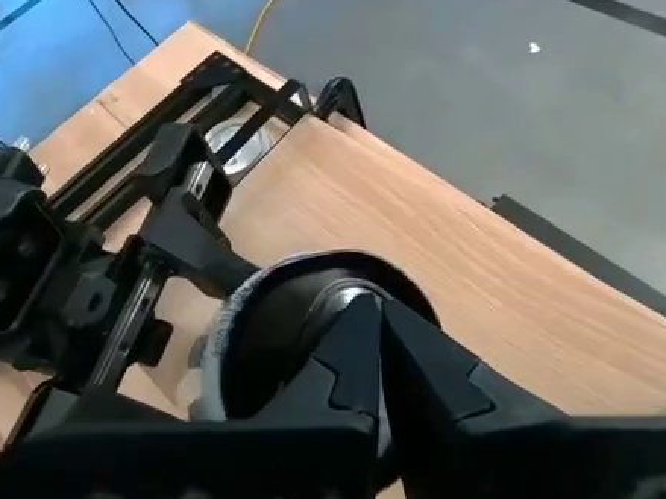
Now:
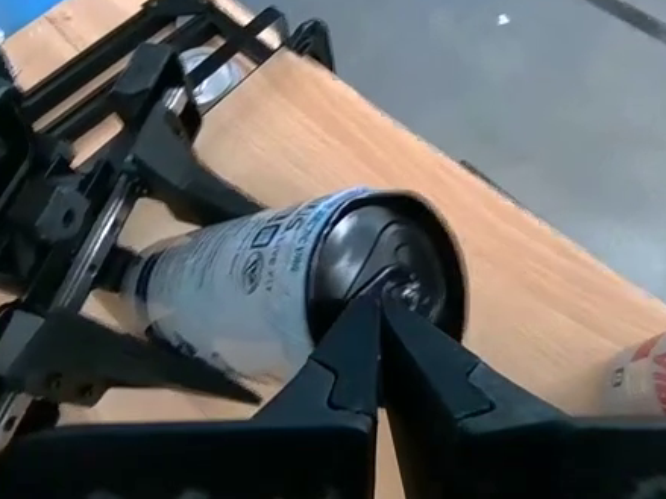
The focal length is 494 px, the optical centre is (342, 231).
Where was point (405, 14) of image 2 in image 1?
[436, 54]
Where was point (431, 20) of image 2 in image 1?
[462, 57]
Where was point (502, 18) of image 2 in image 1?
[534, 47]
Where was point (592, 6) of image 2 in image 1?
[627, 25]
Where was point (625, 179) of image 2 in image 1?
out of view
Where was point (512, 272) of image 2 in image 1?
[548, 321]
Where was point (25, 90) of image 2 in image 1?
[80, 168]
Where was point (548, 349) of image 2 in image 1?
[594, 402]
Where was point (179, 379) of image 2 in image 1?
hidden
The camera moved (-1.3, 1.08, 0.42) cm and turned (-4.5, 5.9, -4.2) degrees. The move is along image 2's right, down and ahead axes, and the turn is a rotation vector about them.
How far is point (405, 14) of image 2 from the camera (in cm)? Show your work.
Same point in image 1: (436, 54)
Lens distortion: small
Without the rotation = (436, 54) rotated by (4.5, -5.9, 4.2) degrees = (401, 18)
Shift in x = 401 − 405 = -4 px, too small to triangulate
Depth by eye ≈ 166.5 cm
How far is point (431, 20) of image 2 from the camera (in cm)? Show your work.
Same point in image 1: (462, 57)
Lens distortion: small
Without the rotation = (462, 57) rotated by (4.5, -5.9, 4.2) degrees = (426, 24)
Shift in x = 426 − 431 = -5 px, too small to triangulate
Depth by eye ≈ 164.4 cm
